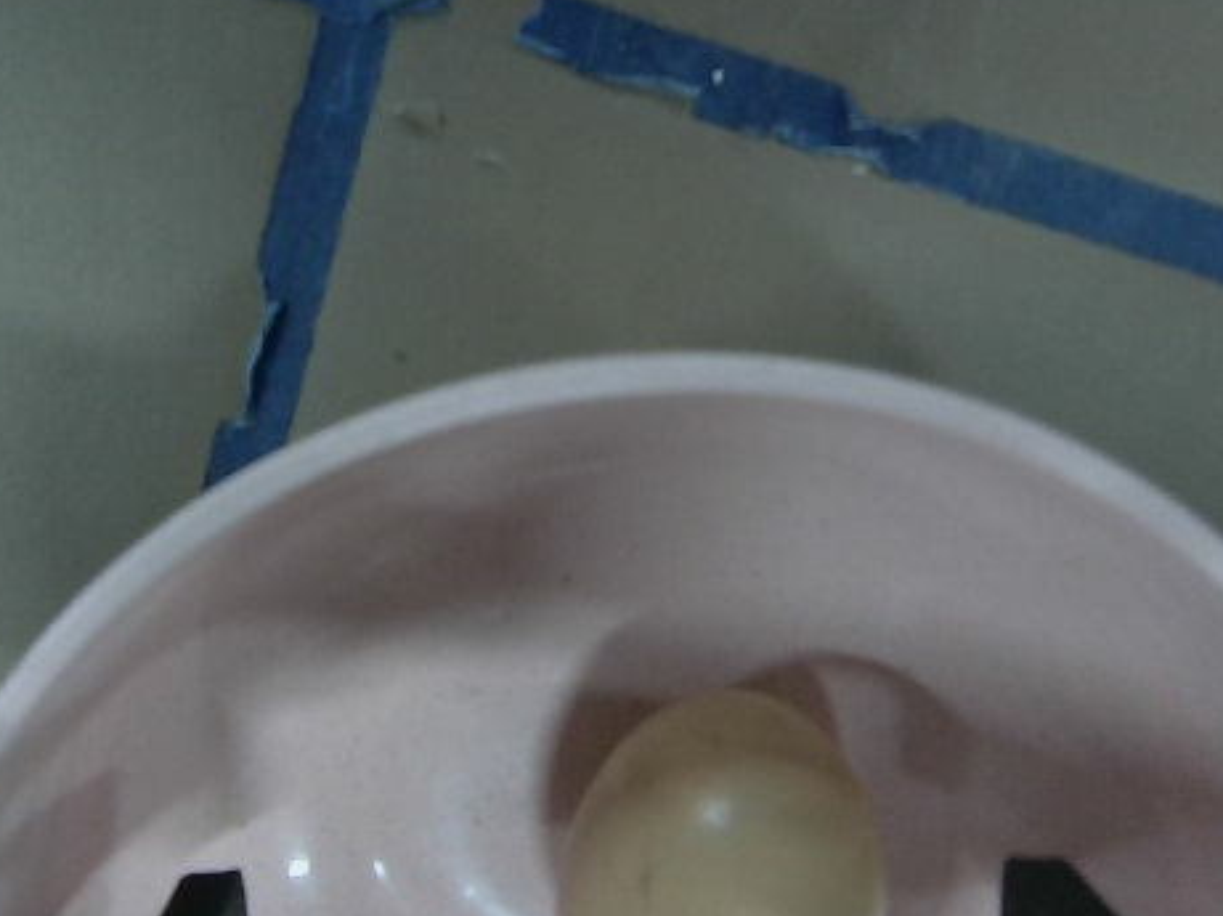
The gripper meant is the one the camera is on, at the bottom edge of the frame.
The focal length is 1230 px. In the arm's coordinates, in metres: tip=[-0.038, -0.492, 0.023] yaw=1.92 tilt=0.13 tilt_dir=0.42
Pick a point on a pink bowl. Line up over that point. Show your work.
Pink bowl: at (324, 611)
Where the gripper would land: (614, 898)
Offset right in the picture: about -0.037 m
Offset up in the picture: about 0.036 m
Picture right, in the arm's axes = (cos(yaw), sin(yaw)) = (cos(1.92), sin(1.92)) = (-0.342, 0.940)
Picture up, in the arm's axes = (-sin(yaw), cos(yaw)) = (-0.940, -0.342)
Move = offset right * picture right + offset up * picture up = -0.037 * (-0.342, 0.940) + 0.036 * (-0.940, -0.342) = (-0.021, -0.047) m
New position = tip + move = (-0.038, -0.492) + (-0.021, -0.047) = (-0.059, -0.539) m
Length of the move = sqrt((-0.021)^2 + (-0.047)^2) = 0.051 m
Already lined up (within 0.02 m)? 0.051 >= 0.02, so no
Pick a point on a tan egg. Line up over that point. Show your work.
Tan egg: at (725, 890)
Where the gripper would land: (614, 898)
Offset right in the picture: about 0.013 m
Offset up in the picture: about 0.008 m
Picture right, in the arm's axes = (cos(yaw), sin(yaw)) = (cos(1.92), sin(1.92)) = (-0.342, 0.940)
Picture up, in the arm's axes = (-sin(yaw), cos(yaw)) = (-0.940, -0.342)
Move = offset right * picture right + offset up * picture up = 0.013 * (-0.342, 0.940) + 0.008 * (-0.940, -0.342) = (-0.012, 0.009) m
New position = tip + move = (-0.038, -0.492) + (-0.012, 0.009) = (-0.050, -0.483) m
Length of the move = sqrt((-0.012)^2 + 0.009^2) = 0.015 m
Already lined up (within 0.02 m)? 0.015 < 0.02, so yes
